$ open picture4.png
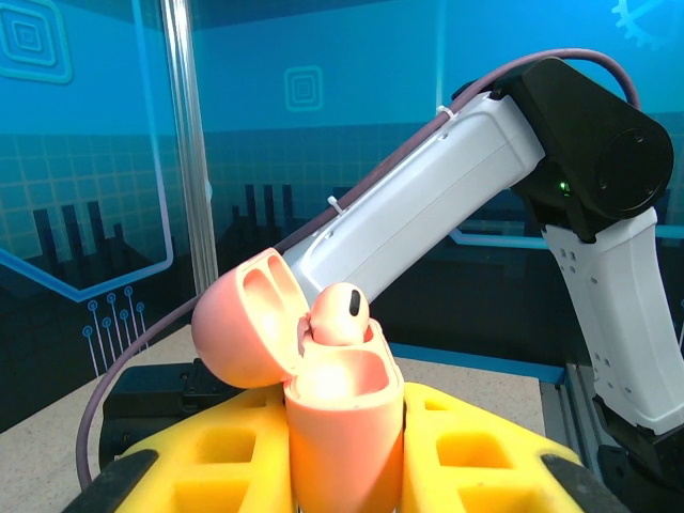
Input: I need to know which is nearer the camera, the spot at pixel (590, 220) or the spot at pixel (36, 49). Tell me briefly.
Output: The spot at pixel (590, 220) is closer.
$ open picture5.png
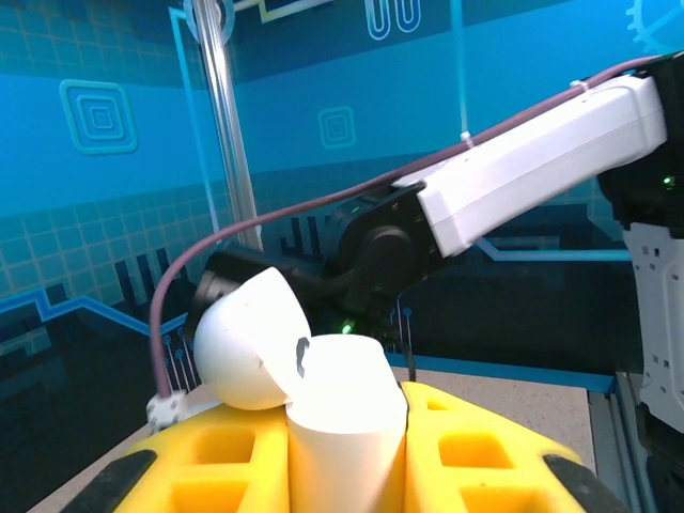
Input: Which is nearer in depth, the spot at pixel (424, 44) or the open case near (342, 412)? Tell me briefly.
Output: The open case near (342, 412) is closer to the camera.
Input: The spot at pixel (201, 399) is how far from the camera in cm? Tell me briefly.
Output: The depth is 80.2 centimetres.
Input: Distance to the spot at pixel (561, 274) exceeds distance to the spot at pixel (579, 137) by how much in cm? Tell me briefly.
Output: Depth difference is 43.1 centimetres.
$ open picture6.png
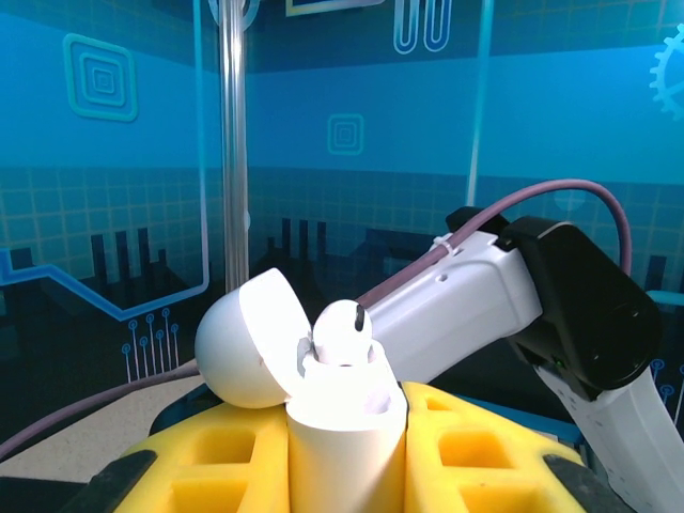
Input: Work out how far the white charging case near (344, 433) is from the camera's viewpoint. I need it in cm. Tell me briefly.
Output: Approximately 7.0 centimetres.
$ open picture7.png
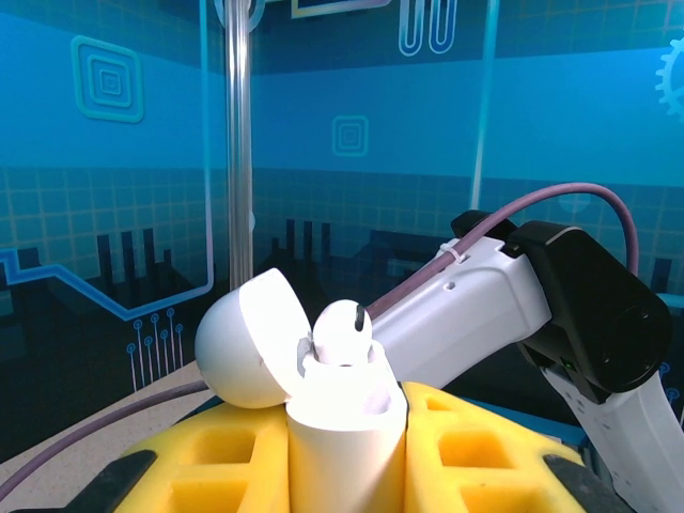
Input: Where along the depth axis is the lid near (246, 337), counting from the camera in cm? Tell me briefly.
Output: Roughly 7.6 centimetres.
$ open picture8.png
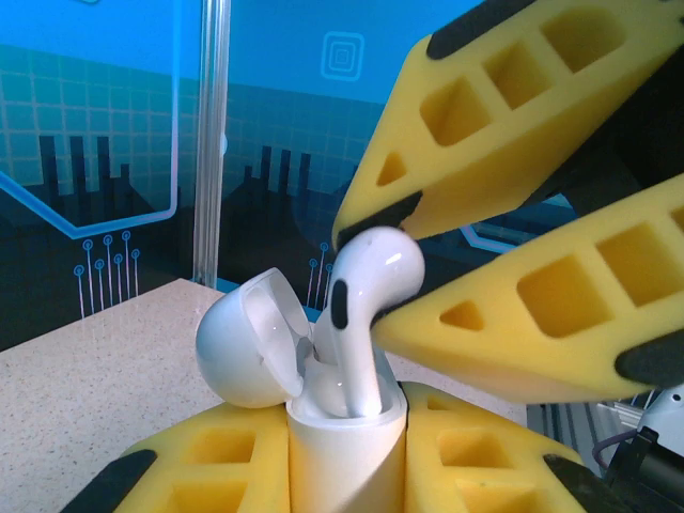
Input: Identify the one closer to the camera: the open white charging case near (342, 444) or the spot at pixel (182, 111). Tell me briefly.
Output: That would be the open white charging case near (342, 444).
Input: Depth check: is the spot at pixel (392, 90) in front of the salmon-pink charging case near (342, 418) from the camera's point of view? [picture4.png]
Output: No.
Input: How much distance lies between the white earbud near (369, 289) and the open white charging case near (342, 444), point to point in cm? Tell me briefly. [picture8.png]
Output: approx 2.4 centimetres
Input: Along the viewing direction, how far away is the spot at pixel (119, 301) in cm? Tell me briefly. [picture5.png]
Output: 70.6 centimetres.
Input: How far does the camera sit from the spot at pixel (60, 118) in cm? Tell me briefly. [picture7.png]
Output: It's about 58.8 centimetres away.
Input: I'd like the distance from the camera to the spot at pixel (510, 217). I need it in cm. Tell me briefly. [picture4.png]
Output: I'd say 68.4 centimetres.
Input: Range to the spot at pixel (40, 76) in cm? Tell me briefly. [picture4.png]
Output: The depth is 59.2 centimetres.
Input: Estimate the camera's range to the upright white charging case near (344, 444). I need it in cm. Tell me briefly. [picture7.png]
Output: The depth is 6.9 centimetres.
